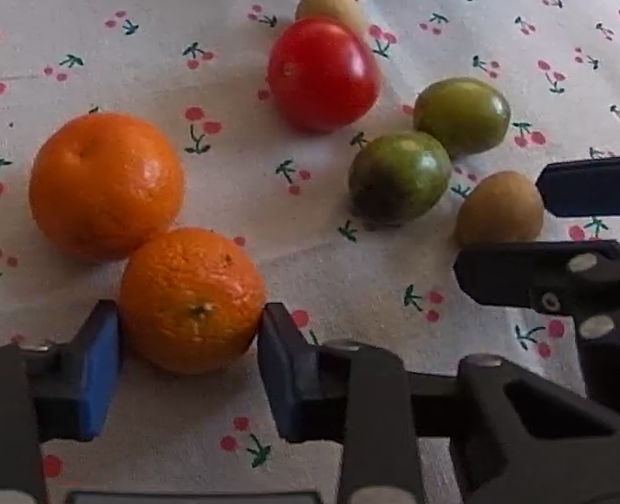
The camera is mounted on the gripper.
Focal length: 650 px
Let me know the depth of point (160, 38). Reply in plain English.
Measured from the camera, point (160, 38) is 22.6 centimetres away.

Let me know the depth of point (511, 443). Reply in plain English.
Measured from the camera, point (511, 443) is 7.7 centimetres away.

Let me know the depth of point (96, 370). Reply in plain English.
Measured from the camera, point (96, 370) is 11.5 centimetres away.

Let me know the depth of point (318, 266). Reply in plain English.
Measured from the camera, point (318, 266) is 19.3 centimetres away.

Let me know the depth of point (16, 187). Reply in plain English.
Measured from the camera, point (16, 187) is 18.4 centimetres away.

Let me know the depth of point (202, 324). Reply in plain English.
Measured from the camera, point (202, 324) is 14.5 centimetres away.

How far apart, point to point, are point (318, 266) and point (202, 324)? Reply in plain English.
Point (202, 324) lies at a distance from point (318, 266) of about 5.6 centimetres.

